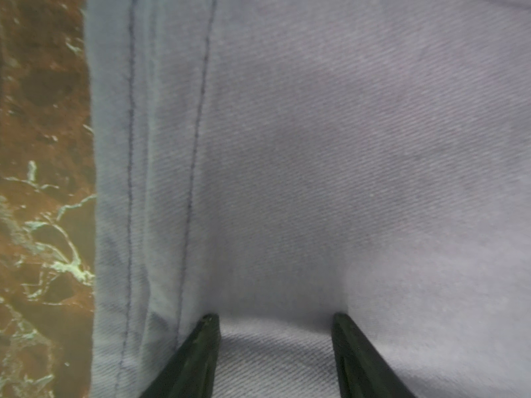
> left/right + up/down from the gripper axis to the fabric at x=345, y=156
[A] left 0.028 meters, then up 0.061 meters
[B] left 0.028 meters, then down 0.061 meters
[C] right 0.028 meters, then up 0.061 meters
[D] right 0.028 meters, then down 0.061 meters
C
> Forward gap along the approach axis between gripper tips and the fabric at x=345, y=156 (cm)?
2.4 centimeters
